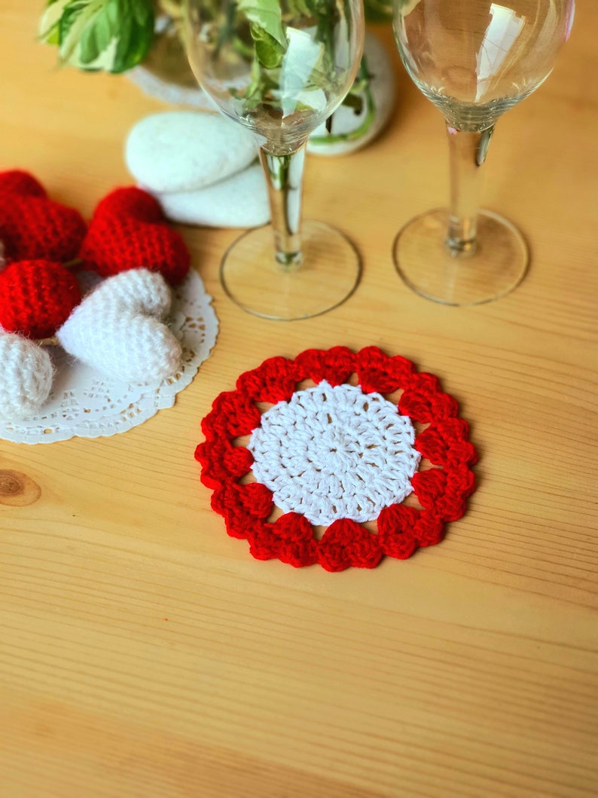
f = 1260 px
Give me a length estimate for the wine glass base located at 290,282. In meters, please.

Approximately 0.070 meters.

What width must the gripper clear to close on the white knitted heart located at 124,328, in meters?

Approximately 0.052 meters.

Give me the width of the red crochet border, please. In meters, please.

Approximately 0.121 meters.

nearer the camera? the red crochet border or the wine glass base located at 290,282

The red crochet border.

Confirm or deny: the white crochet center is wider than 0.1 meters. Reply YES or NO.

NO.

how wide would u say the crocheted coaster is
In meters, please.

Approximately 0.123 meters.

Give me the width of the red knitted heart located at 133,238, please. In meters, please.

Approximately 0.051 meters.

